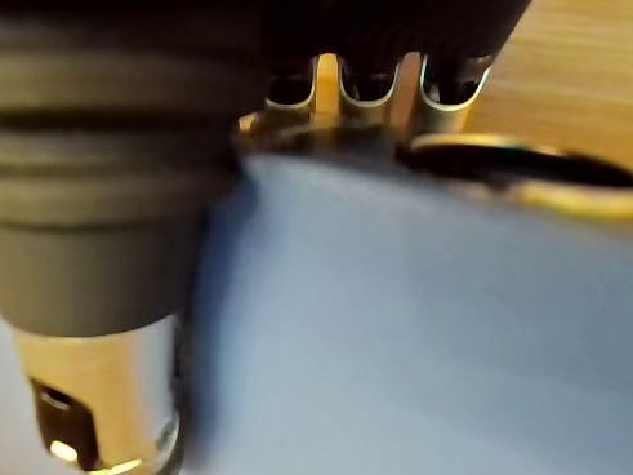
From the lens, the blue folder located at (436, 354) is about 6.5 centimeters away.
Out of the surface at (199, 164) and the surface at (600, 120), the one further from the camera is the surface at (600, 120).
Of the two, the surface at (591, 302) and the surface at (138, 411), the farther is the surface at (138, 411).
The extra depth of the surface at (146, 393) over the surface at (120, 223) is 2.3 centimeters.
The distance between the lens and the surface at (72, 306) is 6.1 centimeters.
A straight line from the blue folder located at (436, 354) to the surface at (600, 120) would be 9.0 centimeters long.
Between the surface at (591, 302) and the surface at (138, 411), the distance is 8.2 centimeters.
